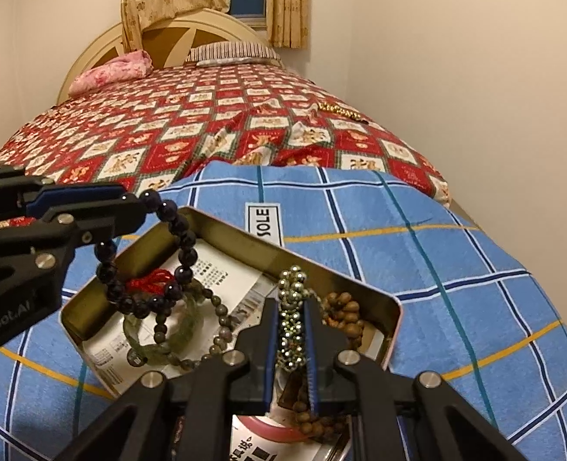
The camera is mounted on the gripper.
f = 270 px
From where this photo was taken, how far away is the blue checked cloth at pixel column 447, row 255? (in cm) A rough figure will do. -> Roughly 23 centimeters.
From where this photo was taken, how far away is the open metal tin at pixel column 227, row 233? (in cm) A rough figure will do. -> Roughly 21 centimeters.
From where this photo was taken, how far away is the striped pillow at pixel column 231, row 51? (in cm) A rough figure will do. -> Roughly 147 centimeters.
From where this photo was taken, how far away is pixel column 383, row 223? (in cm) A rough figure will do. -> Roughly 27 centimeters.
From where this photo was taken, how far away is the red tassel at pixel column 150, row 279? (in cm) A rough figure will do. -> Roughly 18 centimeters.
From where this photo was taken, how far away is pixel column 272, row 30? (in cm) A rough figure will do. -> Roughly 163 centimeters.
